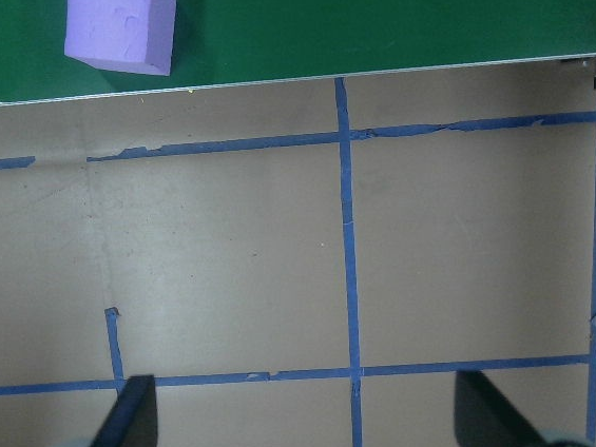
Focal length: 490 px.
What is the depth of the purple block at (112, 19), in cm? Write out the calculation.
Real size: about 7.6 cm
Endpoints: (67, 16), (174, 25)
Size in pixels = sqrt((174 - 67)^2 + (25 - 16)^2) = 107 px
Distance = focal length * real size / size in pixels = 490 * 7.6 / 107 = 34.8 cm
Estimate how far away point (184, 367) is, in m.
0.511
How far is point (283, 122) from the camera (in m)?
0.467
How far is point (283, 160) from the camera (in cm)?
47.3
